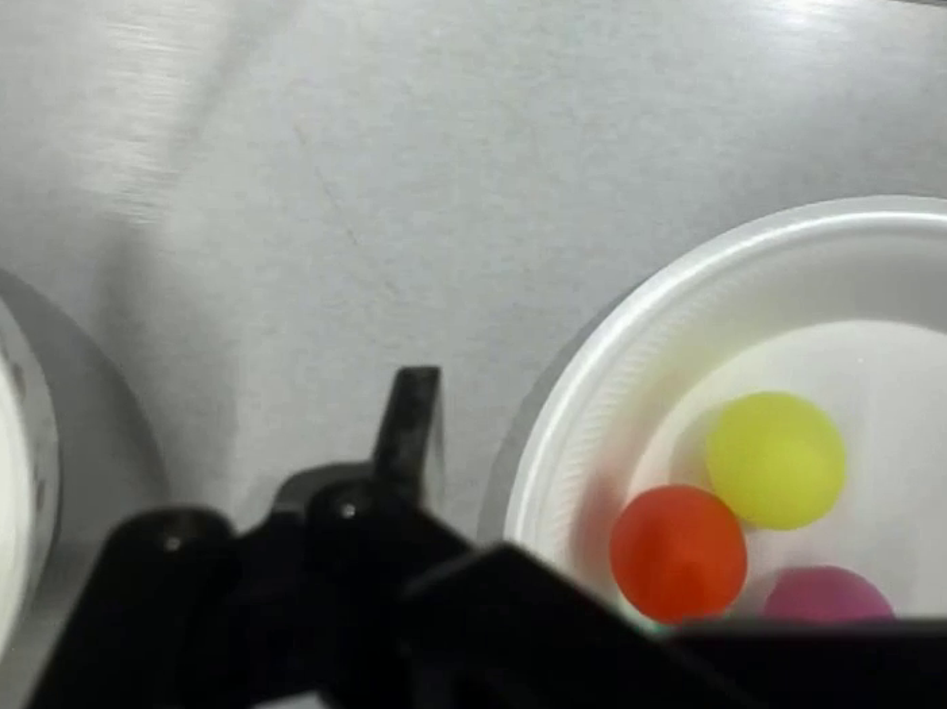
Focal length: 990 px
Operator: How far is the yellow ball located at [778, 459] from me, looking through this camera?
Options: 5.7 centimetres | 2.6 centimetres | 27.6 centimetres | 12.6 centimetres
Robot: 27.6 centimetres
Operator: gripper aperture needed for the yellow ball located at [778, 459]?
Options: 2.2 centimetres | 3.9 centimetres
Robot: 3.9 centimetres
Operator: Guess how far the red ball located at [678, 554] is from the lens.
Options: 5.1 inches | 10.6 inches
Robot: 10.6 inches
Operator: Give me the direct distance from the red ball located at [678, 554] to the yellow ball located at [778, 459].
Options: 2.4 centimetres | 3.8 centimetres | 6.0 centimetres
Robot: 3.8 centimetres
